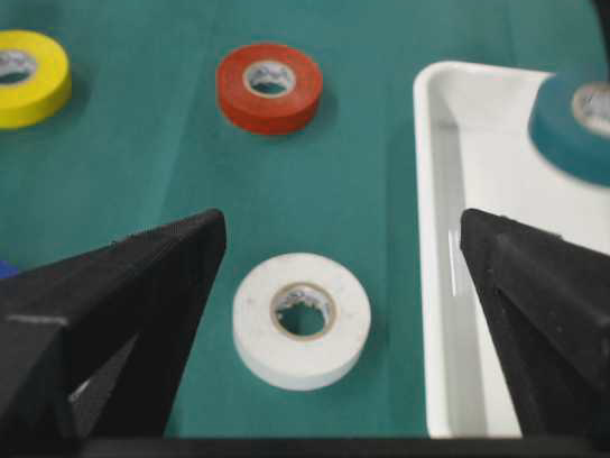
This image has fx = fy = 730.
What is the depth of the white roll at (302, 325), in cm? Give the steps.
Real size ≈ 7.9 cm
Endpoints: (302, 254), (302, 390)
Apparent size = 390 - 254 = 136 px
Depth = focal length · real size / apparent size = 730 · 7.9 / 136 = 42.4 cm
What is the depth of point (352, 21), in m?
0.59
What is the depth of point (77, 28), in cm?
53.5
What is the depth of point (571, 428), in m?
0.12
